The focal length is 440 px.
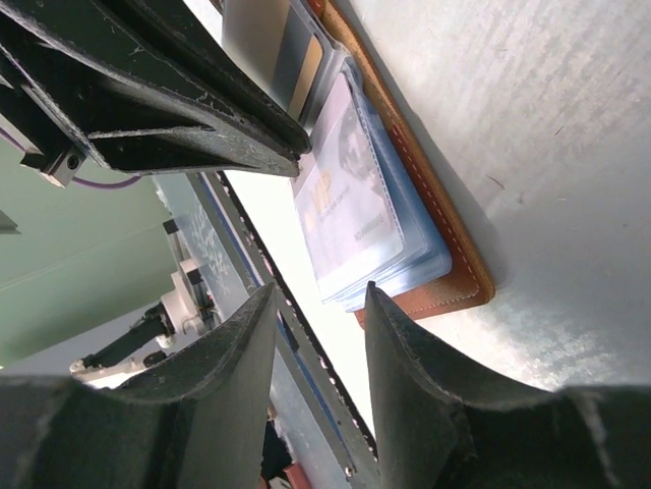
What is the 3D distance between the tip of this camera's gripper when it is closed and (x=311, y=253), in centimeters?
5.2

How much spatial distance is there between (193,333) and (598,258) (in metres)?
1.14

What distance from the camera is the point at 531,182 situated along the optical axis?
0.10 metres

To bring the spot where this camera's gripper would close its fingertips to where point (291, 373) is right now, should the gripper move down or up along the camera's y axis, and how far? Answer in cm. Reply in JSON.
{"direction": "down", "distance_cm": 10.9}

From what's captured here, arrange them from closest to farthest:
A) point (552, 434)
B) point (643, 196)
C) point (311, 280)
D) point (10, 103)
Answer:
1. point (552, 434)
2. point (643, 196)
3. point (10, 103)
4. point (311, 280)

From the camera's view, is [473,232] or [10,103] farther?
[10,103]

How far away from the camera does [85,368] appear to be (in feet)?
3.90

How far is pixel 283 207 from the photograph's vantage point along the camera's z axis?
0.868ft

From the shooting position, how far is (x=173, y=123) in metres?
0.16

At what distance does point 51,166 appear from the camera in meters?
0.17

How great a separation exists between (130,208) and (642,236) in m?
1.68

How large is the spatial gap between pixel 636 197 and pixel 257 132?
4.51 inches

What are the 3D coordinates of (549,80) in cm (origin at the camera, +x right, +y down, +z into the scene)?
(4.4, -3.2, 8.6)

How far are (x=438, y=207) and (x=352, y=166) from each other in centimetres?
3.4

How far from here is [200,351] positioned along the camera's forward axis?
0.09m

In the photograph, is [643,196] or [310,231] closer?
[643,196]

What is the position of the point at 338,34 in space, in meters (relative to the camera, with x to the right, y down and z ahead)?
(0.004, -0.066, 0.137)

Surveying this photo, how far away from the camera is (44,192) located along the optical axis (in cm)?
134.7

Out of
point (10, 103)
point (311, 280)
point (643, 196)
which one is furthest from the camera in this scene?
point (311, 280)

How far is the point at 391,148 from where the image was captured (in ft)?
0.43

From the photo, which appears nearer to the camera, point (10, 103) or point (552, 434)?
point (552, 434)

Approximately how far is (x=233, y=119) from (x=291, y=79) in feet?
0.10

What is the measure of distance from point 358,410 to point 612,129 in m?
0.26

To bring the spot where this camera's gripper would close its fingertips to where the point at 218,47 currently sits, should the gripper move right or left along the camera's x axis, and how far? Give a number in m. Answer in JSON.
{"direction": "left", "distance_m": 0.035}

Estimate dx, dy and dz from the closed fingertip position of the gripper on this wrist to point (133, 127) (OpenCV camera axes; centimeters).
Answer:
(-6.7, -5.9, 0.8)

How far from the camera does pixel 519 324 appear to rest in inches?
4.83

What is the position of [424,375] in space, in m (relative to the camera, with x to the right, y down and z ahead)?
(0.017, 0.023, 0.076)
